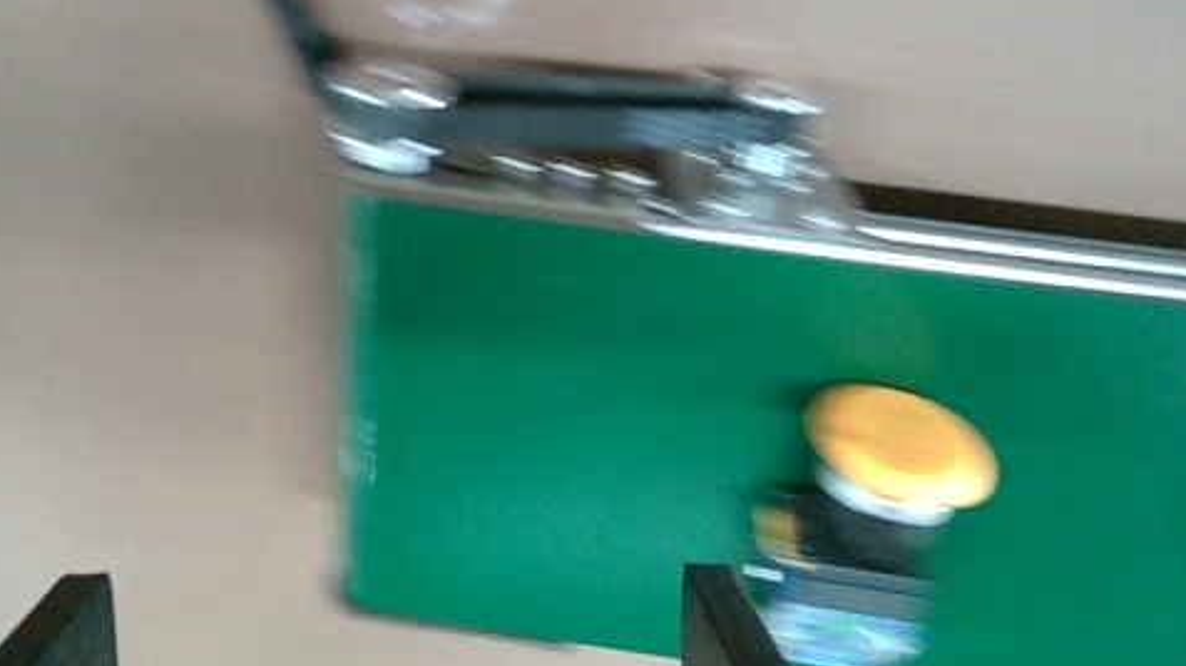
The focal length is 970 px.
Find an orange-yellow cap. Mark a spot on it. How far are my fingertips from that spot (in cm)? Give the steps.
Where the fingertips would meet: pixel (404, 591), depth ≈ 16.4 cm
Orange-yellow cap: pixel (891, 441), depth ≈ 24.8 cm
Ahead = object depth − fingertip depth = 24.8 − 16.4 = 8.4 cm
Right of the fingertips ≈ 12.1 cm
Down from the fingertips ≈ -0.7 cm
Total distance = √(ahead² + right² + down²) = √(8.4² + 12.1² + (-0.7)²) = 14.7 cm
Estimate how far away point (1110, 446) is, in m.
0.250
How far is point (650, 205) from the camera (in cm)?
24.4
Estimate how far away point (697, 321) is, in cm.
25.0
